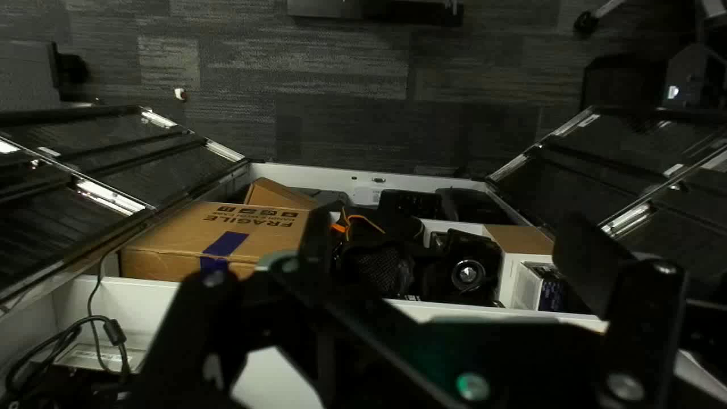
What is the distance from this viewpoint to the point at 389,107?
1.495 meters

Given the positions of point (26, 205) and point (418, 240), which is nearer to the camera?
point (26, 205)

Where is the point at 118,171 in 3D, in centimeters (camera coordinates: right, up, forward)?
(-52.2, 7.4, 88.4)

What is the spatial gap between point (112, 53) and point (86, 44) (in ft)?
0.298

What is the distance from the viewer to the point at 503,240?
2.981 feet

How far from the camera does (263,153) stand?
5.070ft

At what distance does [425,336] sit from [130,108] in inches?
57.65

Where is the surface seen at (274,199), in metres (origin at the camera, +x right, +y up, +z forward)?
(-0.241, 0.018, 1.104)

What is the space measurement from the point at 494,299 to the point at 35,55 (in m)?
1.472

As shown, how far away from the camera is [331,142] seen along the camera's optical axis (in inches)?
60.28

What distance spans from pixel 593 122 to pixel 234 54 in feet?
3.910

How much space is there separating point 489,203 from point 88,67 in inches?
57.31

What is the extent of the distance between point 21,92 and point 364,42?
108.7 cm

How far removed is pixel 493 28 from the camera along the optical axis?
1.413 m

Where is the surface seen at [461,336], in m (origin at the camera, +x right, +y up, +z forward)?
(0.020, -0.027, 0.085)

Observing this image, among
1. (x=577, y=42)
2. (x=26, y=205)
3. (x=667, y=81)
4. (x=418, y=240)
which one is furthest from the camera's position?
(x=577, y=42)

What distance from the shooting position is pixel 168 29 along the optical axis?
143.9cm

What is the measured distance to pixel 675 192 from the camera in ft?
2.535

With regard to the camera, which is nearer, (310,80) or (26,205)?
(26,205)

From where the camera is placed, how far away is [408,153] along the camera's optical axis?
1536mm

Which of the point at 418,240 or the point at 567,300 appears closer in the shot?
the point at 567,300

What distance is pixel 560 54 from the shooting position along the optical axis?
142.7 cm

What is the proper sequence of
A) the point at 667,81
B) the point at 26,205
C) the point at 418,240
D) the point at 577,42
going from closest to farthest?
the point at 26,205, the point at 418,240, the point at 667,81, the point at 577,42
